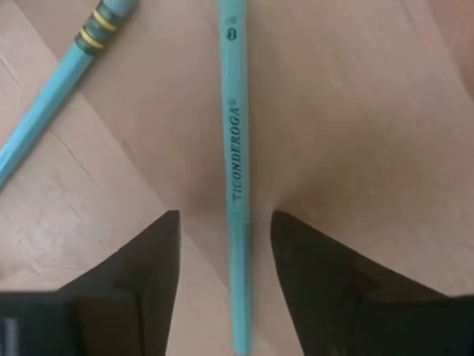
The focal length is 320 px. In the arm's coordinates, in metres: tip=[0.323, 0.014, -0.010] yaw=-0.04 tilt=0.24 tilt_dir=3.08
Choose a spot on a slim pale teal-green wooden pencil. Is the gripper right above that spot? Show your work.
Slim pale teal-green wooden pencil: pixel (232, 168)
Where the gripper would land: (230, 230)
Gap right in the image ~ 0.000 m
Gap up in the image ~ 0.023 m
Image right, in the arm's axes = (cos(yaw), sin(yaw)) = (cos(-0.04), sin(-0.04)) = (0.999, -0.040)
Image up, in the arm's axes = (-sin(yaw), cos(yaw)) = (0.040, 0.999)
Move = gap right * image right + gap up * image up = 0.000 * (0.999, -0.040) + 0.023 * (0.040, 0.999) = (0.001, 0.023) m
New position = tip + move = (0.323, 0.014) + (0.001, 0.023) = (0.324, 0.037) m
Length of the move = sqrt(0.001**2 + 0.023**2) = 0.023 m
Lined up (within 0.02 m)? 0.023 >= 0.02, so no
